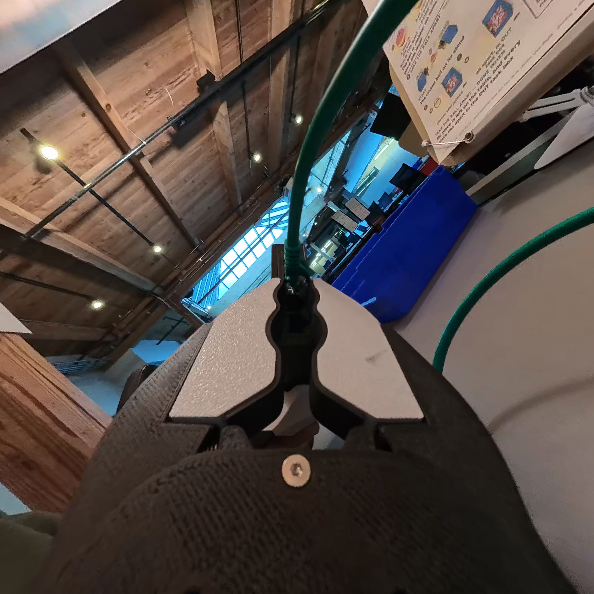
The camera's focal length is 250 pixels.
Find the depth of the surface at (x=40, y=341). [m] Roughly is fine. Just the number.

3.60

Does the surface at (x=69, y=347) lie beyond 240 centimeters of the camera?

yes

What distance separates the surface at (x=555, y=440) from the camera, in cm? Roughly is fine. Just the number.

12

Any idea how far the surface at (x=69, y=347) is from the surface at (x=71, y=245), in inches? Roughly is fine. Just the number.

95

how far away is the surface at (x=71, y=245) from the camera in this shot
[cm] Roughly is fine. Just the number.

283

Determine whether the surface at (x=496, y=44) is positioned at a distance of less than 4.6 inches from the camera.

no

